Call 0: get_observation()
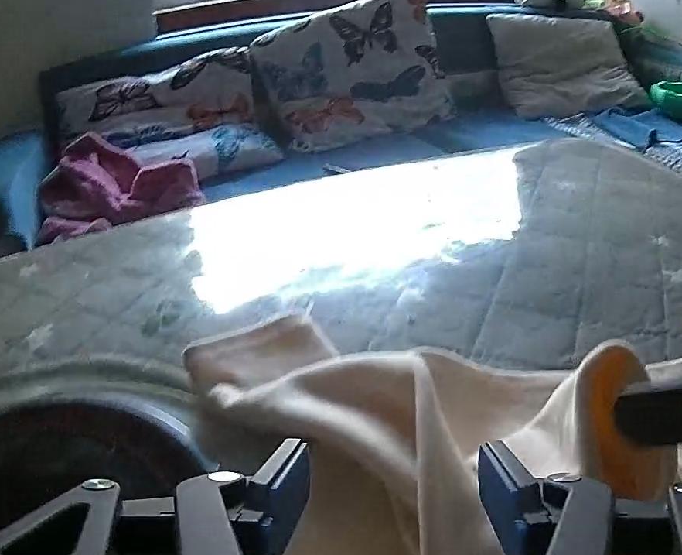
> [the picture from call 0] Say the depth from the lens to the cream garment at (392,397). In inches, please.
8
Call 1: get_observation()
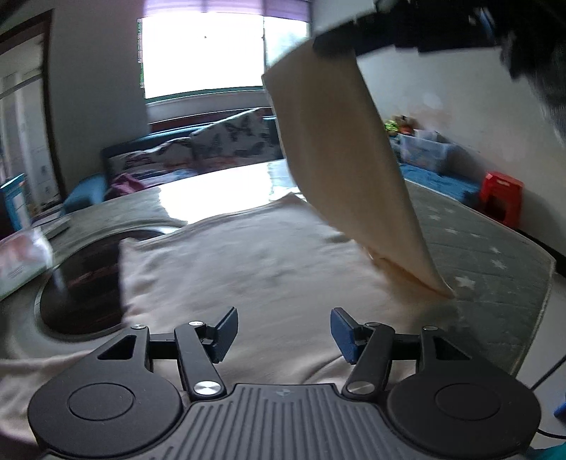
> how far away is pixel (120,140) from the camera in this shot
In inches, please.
61
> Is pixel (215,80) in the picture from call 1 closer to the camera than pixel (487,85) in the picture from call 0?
no
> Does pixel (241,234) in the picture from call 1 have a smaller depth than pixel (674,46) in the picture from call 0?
yes
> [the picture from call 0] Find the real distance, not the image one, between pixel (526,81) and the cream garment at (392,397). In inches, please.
78
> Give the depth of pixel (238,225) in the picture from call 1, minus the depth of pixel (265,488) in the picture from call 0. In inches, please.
10
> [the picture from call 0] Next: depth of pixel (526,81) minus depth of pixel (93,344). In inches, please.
63
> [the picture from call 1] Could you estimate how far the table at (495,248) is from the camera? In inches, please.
12
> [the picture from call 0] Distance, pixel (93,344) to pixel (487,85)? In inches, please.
76
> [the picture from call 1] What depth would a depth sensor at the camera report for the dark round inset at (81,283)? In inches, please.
10
